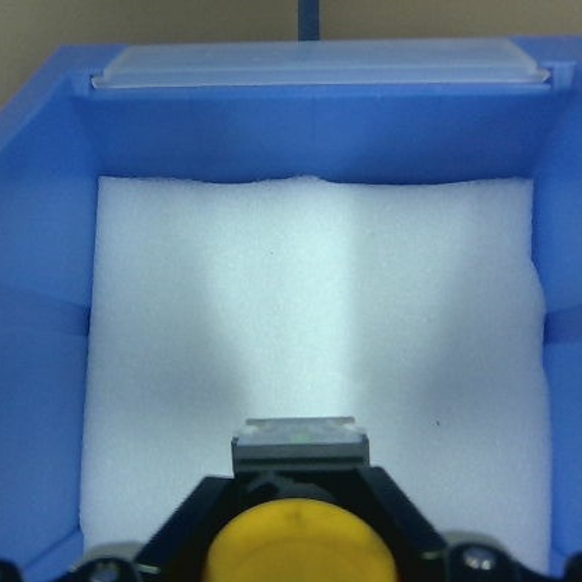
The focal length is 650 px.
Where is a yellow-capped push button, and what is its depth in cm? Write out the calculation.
Location: (287, 551)
Edge pixels: (209, 551), (389, 551)
Span in the image = 389 - 209 = 180 px
Real span ≈ 3.5 cm
Depth = focal length × real span / span in the image = 650 × 3.5 / 180 = 12.6 cm
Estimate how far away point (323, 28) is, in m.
0.294
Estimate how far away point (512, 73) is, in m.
0.219
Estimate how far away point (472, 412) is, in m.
0.236
